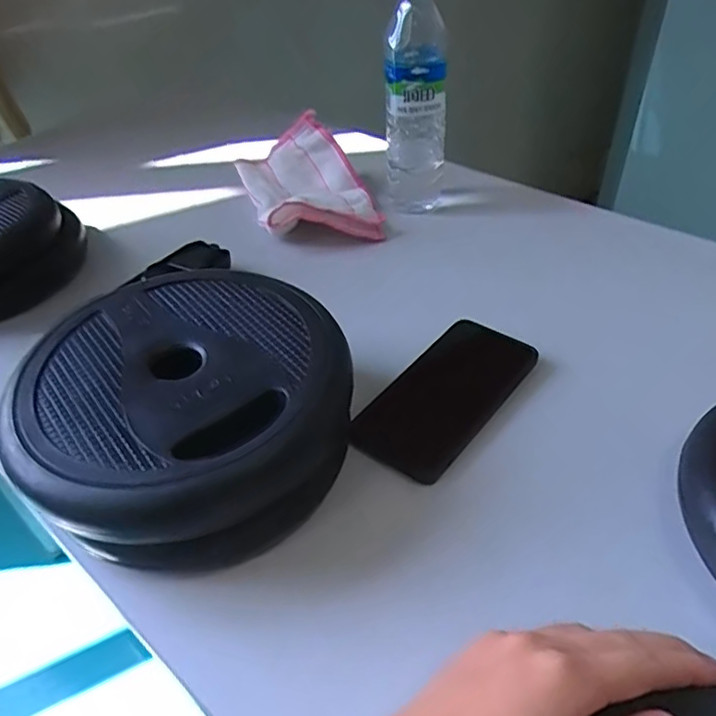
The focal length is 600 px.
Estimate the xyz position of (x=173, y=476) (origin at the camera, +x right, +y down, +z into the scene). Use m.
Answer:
(-0.093, 0.060, 0.302)

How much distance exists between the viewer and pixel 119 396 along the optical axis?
0.344m

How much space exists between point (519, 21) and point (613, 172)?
1.409 feet

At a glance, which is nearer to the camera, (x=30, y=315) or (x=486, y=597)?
(x=486, y=597)

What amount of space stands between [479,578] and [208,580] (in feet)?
0.520

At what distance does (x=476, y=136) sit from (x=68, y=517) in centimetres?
146.8

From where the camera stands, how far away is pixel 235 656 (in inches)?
12.45

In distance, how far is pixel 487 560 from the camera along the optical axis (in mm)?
365

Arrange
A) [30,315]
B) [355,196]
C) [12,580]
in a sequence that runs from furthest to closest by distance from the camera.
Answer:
[12,580] > [355,196] > [30,315]

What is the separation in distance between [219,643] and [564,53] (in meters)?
1.561

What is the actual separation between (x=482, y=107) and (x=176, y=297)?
52.48 inches

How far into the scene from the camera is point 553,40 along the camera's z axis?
1439 mm

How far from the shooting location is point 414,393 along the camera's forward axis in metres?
0.436

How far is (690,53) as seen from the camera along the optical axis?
119.4 cm

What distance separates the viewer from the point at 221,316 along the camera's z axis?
38.7cm

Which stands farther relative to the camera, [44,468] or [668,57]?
[668,57]

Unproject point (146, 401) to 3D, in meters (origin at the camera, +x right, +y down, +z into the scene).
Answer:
(-0.121, 0.025, 0.341)

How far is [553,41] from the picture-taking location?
1443 mm

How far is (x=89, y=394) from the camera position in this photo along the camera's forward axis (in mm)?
344

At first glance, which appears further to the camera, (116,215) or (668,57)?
(668,57)

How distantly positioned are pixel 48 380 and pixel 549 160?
59.27 inches

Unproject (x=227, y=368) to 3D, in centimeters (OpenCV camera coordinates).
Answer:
(-7.8, 0.6, 35.5)

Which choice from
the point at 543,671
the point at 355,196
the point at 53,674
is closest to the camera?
the point at 543,671
